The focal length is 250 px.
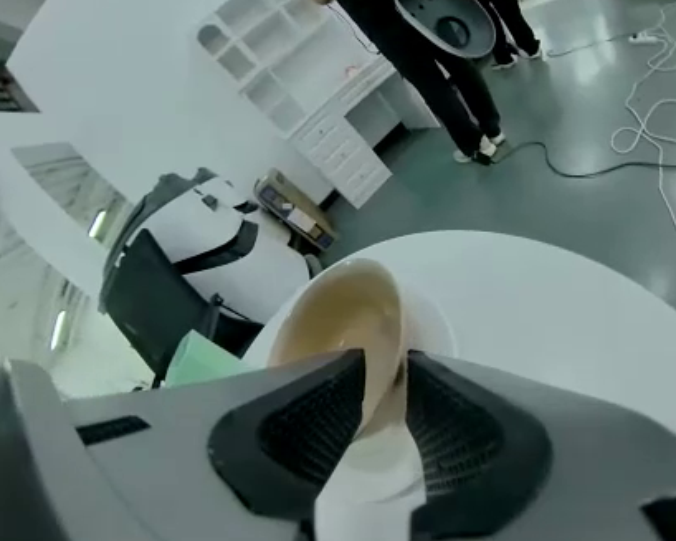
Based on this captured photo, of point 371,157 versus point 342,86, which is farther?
point 371,157

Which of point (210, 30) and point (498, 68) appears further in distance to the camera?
point (498, 68)

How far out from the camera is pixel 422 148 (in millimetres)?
1707

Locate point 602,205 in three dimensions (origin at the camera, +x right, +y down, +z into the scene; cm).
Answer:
(90.9, -18.9, 55.2)

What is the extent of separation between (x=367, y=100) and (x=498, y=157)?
1446mm

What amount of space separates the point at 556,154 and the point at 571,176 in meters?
0.18

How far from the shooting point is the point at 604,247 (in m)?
0.51

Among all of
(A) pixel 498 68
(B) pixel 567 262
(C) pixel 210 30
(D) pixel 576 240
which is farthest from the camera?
(A) pixel 498 68

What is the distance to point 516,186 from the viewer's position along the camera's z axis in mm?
896

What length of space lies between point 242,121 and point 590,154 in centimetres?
229.2

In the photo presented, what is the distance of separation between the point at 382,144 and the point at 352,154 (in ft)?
2.46

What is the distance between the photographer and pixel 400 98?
178.7 centimetres

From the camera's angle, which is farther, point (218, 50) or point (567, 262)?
point (218, 50)

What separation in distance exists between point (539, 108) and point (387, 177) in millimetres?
1177

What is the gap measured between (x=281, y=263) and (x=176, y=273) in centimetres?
51.8

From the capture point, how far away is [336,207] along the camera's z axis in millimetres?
2220

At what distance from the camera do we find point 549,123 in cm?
87.3

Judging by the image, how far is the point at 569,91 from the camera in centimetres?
82.5

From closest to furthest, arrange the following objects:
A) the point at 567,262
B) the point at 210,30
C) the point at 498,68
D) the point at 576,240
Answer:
the point at 567,262
the point at 576,240
the point at 210,30
the point at 498,68

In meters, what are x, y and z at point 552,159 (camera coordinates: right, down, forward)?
(0.958, -0.475, 0.789)

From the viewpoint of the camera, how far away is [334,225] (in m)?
2.03

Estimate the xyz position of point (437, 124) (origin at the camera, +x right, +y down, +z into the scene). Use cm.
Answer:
(78.6, -118.4, 170.3)

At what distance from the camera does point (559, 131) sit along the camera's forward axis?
2.641 feet
